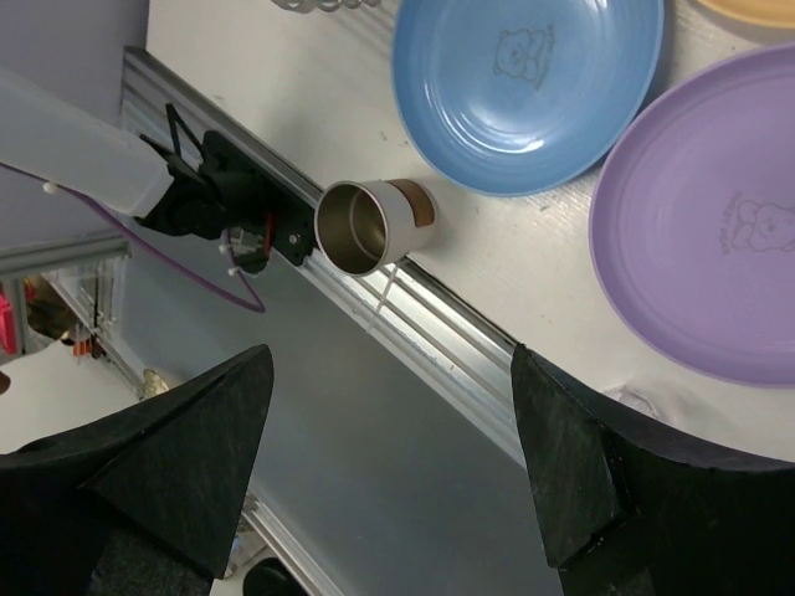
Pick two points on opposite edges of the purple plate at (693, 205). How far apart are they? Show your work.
Physical size ≈ 18.3 cm
Opposite edges: (692, 80), (692, 366)
Size in the image = 366 − 80 = 286 px
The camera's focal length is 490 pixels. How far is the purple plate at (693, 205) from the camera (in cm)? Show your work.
Distance = focal length × physical size / size in the image = 490 × 18.3 / 286 = 31.4 cm
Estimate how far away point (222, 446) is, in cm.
11.0
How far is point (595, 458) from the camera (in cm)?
8.1
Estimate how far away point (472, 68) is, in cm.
37.9
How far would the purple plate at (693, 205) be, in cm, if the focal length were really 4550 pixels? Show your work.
Distance = focal length × physical size / size in the image = 4550 × 18.3 / 286 = 291.1 cm
